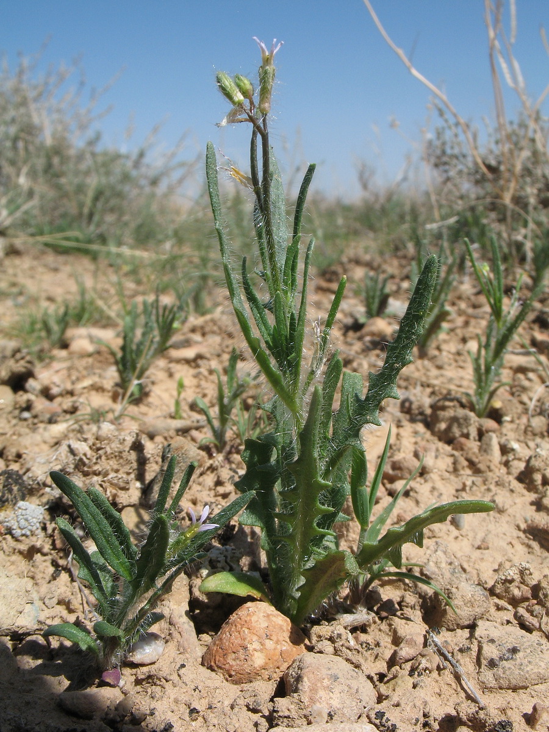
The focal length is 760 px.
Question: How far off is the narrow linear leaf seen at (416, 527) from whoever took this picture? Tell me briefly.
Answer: 18.4 centimetres from the camera.

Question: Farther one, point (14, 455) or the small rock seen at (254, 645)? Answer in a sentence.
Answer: Point (14, 455) sits farther back.

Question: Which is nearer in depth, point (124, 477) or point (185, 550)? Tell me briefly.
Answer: point (185, 550)

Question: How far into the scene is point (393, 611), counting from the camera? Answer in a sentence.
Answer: It's about 21.0 centimetres away.

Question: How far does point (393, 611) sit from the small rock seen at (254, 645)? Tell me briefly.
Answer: About 4.5 centimetres, straight-line.

